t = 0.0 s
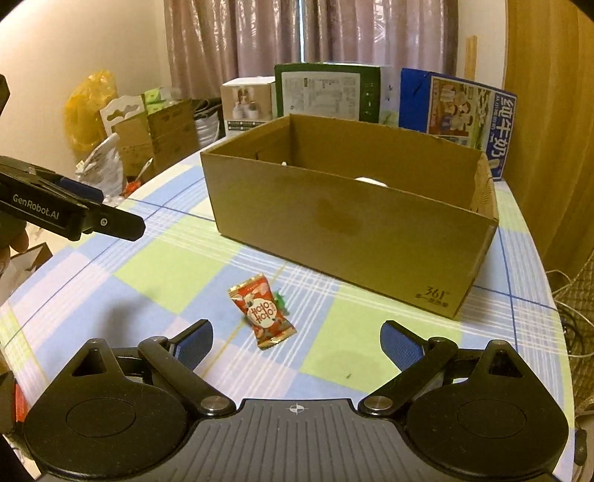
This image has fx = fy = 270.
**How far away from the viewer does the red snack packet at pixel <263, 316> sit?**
Around 26.0 cm.

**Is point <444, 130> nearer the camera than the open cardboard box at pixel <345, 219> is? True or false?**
False.

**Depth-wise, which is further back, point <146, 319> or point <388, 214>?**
Point <146, 319>.

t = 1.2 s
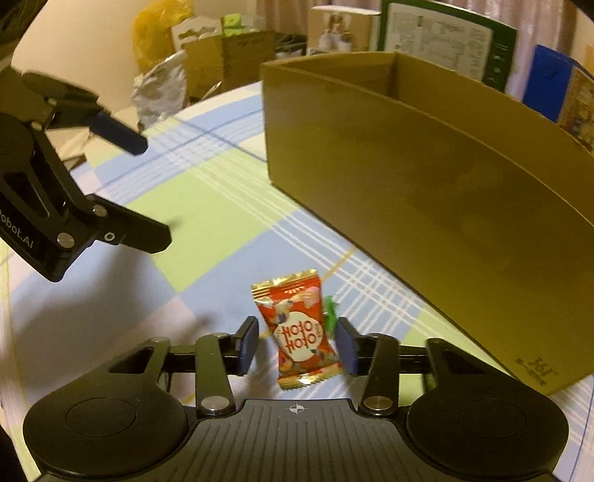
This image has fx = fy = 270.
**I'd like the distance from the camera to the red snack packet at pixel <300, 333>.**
Around 15.7 cm.

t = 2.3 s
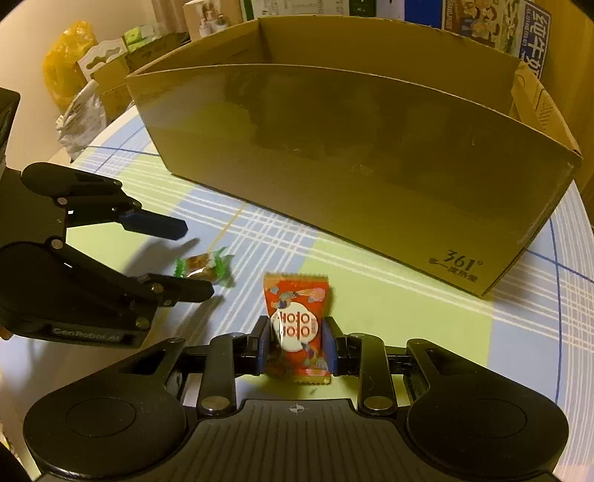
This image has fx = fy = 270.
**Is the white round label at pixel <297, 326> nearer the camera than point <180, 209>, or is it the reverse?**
The white round label at pixel <297, 326>.

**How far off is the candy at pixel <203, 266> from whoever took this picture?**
Around 18.8 cm.

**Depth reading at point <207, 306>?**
Around 19.1 cm.

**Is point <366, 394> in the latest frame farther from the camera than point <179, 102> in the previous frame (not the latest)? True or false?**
False.

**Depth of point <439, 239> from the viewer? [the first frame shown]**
Around 22.1 cm.

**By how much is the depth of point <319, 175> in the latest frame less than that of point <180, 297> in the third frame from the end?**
14.2 cm.

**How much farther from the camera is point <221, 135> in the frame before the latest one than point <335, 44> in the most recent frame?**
10.4 cm.

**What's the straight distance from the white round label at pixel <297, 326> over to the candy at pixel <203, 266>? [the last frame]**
Around 8.6 cm.

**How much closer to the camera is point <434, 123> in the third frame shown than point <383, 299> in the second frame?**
10.3 cm.

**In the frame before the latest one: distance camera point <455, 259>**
Around 15.5 cm.

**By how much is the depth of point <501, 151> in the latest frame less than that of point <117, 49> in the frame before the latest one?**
96.4 cm.

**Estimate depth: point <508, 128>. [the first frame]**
Around 44.2 cm.

